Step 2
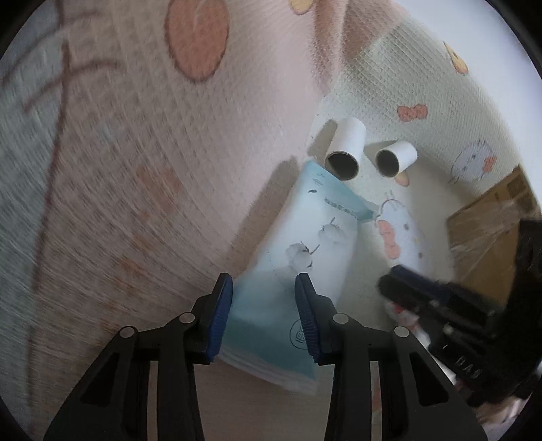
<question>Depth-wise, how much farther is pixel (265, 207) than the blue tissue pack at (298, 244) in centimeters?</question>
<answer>The front-to-back separation from the blue tissue pack at (298, 244) back to pixel (265, 207) is 6.1 cm.</answer>
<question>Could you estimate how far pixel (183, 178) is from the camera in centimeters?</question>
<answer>As far as I can tell, pixel (183, 178) is 10.9 cm from the camera.</answer>
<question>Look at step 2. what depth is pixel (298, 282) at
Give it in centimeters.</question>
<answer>The distance between the lens and pixel (298, 282) is 11.1 cm.</answer>
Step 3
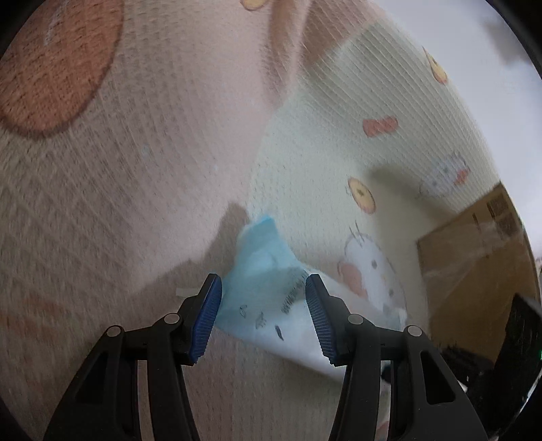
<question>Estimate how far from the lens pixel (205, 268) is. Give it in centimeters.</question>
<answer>In camera coordinates, pixel (205, 268) has a depth of 14.4 cm.</answer>
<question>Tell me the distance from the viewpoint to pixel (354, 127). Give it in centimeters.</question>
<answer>The z-distance from the camera to pixel (354, 127) is 25.8 cm.</answer>
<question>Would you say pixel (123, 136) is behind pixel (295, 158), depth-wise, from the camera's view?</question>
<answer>no</answer>
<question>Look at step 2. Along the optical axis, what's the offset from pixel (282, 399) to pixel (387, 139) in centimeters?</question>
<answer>The depth of pixel (387, 139) exceeds that of pixel (282, 399) by 16.9 cm.</answer>
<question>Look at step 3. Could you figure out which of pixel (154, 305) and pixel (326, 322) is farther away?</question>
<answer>Looking at pixel (154, 305) and pixel (326, 322), the one further back is pixel (154, 305).</answer>
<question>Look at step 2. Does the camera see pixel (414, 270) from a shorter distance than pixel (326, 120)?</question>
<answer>yes</answer>
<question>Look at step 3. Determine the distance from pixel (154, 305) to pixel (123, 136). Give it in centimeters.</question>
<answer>distance from pixel (154, 305) to pixel (123, 136) is roughly 9.2 cm</answer>
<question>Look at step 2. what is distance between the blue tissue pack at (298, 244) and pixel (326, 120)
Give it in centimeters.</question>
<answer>The segment joining the blue tissue pack at (298, 244) and pixel (326, 120) has a length of 22.8 cm.</answer>
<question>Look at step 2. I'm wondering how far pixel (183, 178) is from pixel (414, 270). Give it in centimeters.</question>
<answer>The real-world distance between pixel (414, 270) and pixel (183, 178) is approximately 27.5 cm.</answer>
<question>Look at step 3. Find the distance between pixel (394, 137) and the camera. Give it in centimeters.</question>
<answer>In camera coordinates, pixel (394, 137) has a depth of 25.7 cm.</answer>
